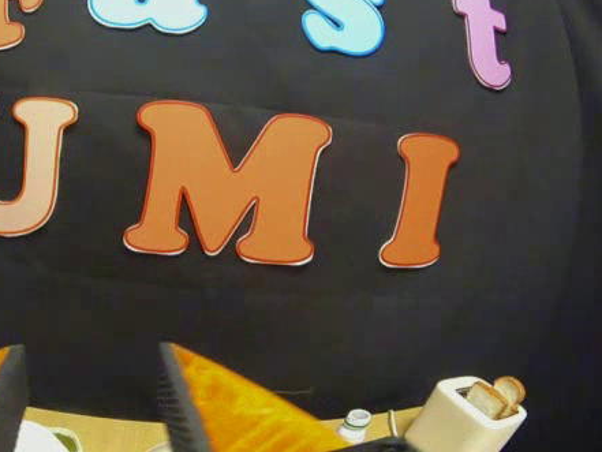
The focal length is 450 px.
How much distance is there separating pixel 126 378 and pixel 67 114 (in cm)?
63.3

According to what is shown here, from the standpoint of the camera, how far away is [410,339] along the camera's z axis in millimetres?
978

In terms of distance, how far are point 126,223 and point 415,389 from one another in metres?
0.841

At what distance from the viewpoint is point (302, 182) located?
83.5 centimetres

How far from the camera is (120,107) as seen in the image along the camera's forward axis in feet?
2.359

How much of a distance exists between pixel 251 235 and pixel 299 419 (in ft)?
2.403

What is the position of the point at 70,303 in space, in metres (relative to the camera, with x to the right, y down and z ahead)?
(-0.437, 0.187, 0.761)

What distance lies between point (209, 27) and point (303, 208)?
427 mm

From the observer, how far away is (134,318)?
80.0cm

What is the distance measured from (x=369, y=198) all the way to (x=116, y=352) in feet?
2.017

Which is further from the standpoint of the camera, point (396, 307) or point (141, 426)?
point (396, 307)

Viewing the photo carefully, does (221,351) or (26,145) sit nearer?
(26,145)

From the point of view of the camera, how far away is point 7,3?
61.5 centimetres

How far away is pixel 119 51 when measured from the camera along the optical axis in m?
0.701

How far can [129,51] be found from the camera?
27.80 inches

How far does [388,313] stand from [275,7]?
0.745m

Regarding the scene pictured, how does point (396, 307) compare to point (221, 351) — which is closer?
point (221, 351)

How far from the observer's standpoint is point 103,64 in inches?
27.43

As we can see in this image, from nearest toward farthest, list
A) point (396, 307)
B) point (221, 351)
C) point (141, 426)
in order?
1. point (141, 426)
2. point (221, 351)
3. point (396, 307)

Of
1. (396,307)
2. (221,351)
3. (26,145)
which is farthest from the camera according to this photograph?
(396,307)

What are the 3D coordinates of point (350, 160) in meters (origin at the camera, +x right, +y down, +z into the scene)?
(0.102, -0.139, 0.858)

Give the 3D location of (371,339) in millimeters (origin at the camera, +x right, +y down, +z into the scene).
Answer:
(179, 279, 950)

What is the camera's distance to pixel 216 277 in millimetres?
826
